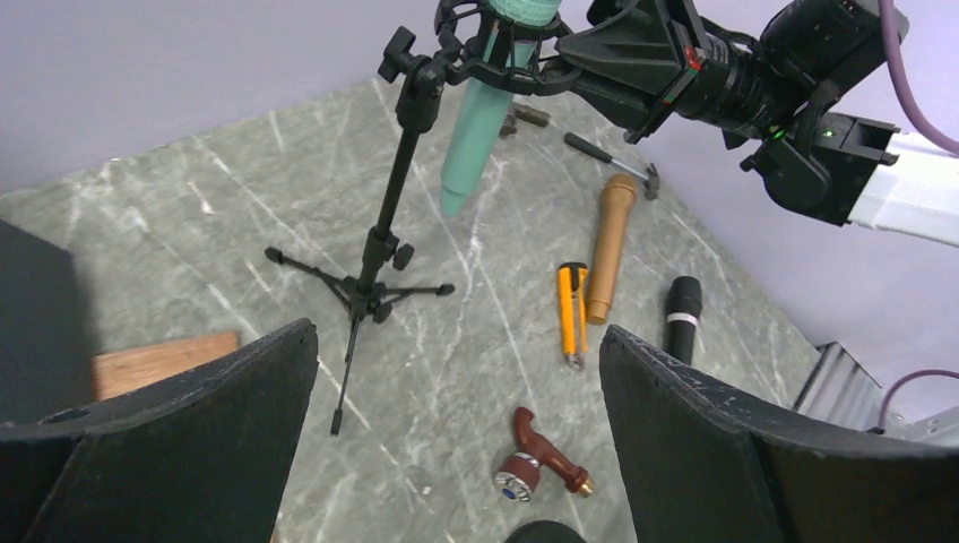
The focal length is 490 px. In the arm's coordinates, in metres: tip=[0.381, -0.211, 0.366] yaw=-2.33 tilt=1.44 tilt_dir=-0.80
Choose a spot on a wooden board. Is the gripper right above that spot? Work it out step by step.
Wooden board: at (128, 370)
Spot straight below the gripper: (339, 485)
Error right in the image ≈ -0.186 m
Error up in the image ≈ 0.073 m
Image right, in the arm's axes = (cos(yaw), sin(yaw)) = (cos(-2.33), sin(-2.33)) = (-0.688, -0.725)
Image up, in the arm's axes = (-sin(yaw), cos(yaw)) = (0.725, -0.688)
Move = error right * image right + error up * image up = -0.186 * (-0.688, -0.725) + 0.073 * (0.725, -0.688) = (0.181, 0.085) m
Target = tip + move = (0.381, -0.211) + (0.181, 0.085) = (0.562, -0.126) m
Distance to move = sqrt(0.181^2 + 0.085^2) = 0.200 m
Lined up (within 0.02 m)? 0.200 >= 0.02, so no
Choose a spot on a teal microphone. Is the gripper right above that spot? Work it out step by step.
Teal microphone: at (484, 108)
Spot straight below the gripper: (339, 485)
Error right in the image ≈ 0.034 m
Error up in the image ≈ 0.199 m
Image right, in the arm's axes = (cos(yaw), sin(yaw)) = (cos(-2.33), sin(-2.33)) = (-0.688, -0.725)
Image up, in the arm's axes = (-sin(yaw), cos(yaw)) = (0.725, -0.688)
Move = error right * image right + error up * image up = 0.034 * (-0.688, -0.725) + 0.199 * (0.725, -0.688) = (0.121, -0.162) m
Target = tip + move = (0.381, -0.211) + (0.121, -0.162) = (0.502, -0.373) m
Distance to move = sqrt(0.121^2 + (-0.162)^2) = 0.202 m
Lined up (within 0.02 m)? 0.202 >= 0.02, so no
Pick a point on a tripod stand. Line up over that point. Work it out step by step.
Tripod stand: at (368, 300)
Spot straight below the gripper: (339, 485)
Error right in the image ≈ -0.004 m
Error up in the image ≈ 0.154 m
Image right, in the arm's axes = (cos(yaw), sin(yaw)) = (cos(-2.33), sin(-2.33)) = (-0.688, -0.725)
Image up, in the arm's axes = (-sin(yaw), cos(yaw)) = (0.725, -0.688)
Move = error right * image right + error up * image up = -0.004 * (-0.688, -0.725) + 0.154 * (0.725, -0.688) = (0.114, -0.103) m
Target = tip + move = (0.381, -0.211) + (0.114, -0.103) = (0.495, -0.314) m
Distance to move = sqrt(0.114^2 + (-0.103)^2) = 0.154 m
Lined up before moving (within 0.02 m)? 0.154 >= 0.02, so no
